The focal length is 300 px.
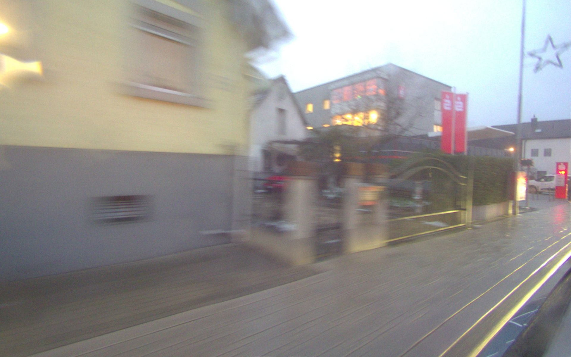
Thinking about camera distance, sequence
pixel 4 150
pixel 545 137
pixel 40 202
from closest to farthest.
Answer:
1. pixel 4 150
2. pixel 40 202
3. pixel 545 137

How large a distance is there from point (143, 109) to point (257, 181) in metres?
2.19

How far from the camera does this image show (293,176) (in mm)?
4515

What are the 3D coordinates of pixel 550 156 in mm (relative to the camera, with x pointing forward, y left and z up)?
(37068, -33753, 2250)

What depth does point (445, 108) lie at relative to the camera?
19171 millimetres

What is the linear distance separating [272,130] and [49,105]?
575 inches

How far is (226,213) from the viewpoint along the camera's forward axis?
17.4ft

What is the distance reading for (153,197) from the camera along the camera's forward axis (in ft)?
14.5

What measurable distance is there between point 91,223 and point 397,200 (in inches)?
451

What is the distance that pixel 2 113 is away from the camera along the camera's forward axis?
11.0ft

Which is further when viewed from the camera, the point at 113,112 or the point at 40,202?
the point at 113,112

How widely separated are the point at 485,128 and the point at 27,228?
26.8m

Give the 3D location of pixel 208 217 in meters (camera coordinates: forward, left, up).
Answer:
(5.01, 1.25, -0.69)

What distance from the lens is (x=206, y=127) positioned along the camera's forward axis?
16.7 ft

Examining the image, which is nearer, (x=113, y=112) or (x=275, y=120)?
(x=113, y=112)

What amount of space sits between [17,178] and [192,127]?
2307 millimetres

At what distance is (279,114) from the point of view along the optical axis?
61.3ft

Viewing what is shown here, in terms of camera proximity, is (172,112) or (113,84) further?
(172,112)

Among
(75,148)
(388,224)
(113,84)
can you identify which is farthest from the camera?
(388,224)

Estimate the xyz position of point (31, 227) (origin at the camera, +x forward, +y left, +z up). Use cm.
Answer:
(347, 295, -59)

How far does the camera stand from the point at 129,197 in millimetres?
4308

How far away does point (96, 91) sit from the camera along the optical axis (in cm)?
395

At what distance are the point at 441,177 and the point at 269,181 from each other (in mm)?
6289
